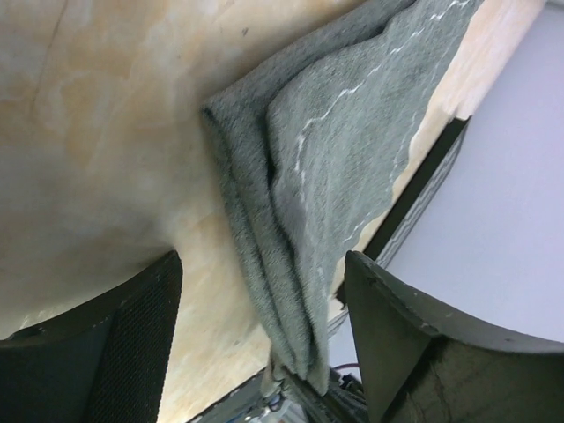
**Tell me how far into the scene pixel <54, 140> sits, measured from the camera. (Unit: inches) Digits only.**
3.2

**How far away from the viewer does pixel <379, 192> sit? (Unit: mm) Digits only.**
359

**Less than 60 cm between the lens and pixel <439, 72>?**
Yes.

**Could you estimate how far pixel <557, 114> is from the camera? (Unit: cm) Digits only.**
74.3

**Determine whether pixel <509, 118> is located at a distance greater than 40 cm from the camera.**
Yes.

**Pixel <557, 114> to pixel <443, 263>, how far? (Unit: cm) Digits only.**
35.3

